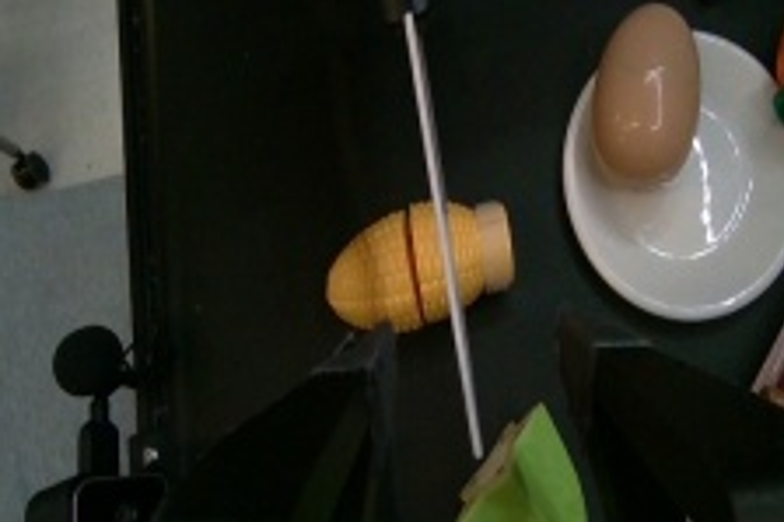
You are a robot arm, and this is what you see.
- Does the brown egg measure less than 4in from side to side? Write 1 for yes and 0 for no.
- 1
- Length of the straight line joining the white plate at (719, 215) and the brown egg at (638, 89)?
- approximately 2.3in
